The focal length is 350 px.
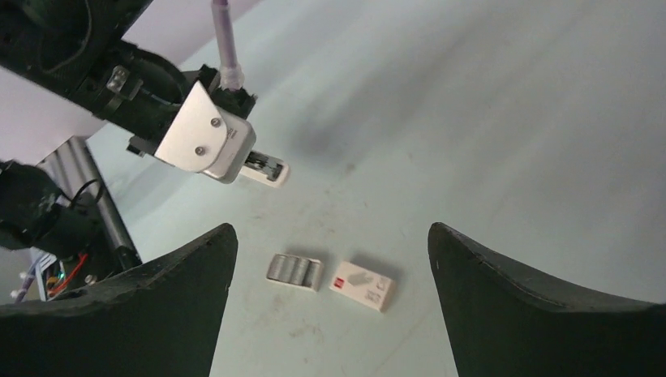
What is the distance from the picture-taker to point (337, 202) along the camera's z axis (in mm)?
397

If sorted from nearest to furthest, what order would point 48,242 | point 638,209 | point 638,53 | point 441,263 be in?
point 441,263 < point 638,209 < point 638,53 < point 48,242

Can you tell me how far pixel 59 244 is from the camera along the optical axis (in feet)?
1.475

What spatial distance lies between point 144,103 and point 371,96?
302mm

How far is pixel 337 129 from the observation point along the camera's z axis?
459 millimetres

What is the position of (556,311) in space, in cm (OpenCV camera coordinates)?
(4.0, 2.2, 6.2)

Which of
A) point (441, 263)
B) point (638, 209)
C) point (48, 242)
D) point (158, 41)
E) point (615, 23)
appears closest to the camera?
point (441, 263)

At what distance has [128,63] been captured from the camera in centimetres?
22.5

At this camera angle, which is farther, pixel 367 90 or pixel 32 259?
pixel 32 259

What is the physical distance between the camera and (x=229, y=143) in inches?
8.50

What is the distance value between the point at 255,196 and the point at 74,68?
0.833 ft

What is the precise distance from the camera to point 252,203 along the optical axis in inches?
17.28

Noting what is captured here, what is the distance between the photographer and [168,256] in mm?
106

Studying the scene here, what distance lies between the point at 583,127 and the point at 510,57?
0.437 ft

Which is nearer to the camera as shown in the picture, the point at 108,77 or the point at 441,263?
the point at 441,263

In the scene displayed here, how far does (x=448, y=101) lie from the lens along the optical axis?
42.2 cm

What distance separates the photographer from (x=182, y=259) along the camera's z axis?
102 millimetres

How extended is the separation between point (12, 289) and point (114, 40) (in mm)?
504

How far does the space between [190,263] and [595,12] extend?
1.768 ft

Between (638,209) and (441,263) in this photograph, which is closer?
(441,263)

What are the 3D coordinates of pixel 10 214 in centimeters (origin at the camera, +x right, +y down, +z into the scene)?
(-36.2, 2.9, 38.8)

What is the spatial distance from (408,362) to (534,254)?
0.141 metres

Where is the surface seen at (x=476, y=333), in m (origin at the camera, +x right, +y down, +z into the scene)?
(0.041, 0.041, 0.099)
